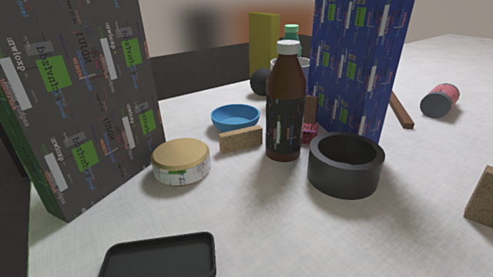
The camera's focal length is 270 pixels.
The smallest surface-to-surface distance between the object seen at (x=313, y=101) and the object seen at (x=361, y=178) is 0.095 meters.
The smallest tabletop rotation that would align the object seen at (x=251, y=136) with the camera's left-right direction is 23 deg.
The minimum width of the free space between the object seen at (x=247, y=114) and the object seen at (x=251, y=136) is 0.021 meters.
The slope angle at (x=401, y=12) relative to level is 90 deg.
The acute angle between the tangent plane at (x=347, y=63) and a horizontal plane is 90 deg.
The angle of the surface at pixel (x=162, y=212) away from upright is 90 deg.
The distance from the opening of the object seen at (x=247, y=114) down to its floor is 0.025 meters.
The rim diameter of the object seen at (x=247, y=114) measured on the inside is 0.088 meters.
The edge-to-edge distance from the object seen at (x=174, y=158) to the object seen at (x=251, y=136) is 0.027 meters.
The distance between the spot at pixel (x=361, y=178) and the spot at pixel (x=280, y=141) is 0.126 meters.
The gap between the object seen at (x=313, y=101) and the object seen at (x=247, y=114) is 0.083 meters.
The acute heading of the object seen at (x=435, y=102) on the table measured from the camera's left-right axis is 46 deg.
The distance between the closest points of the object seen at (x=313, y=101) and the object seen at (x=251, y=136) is 0.099 meters.
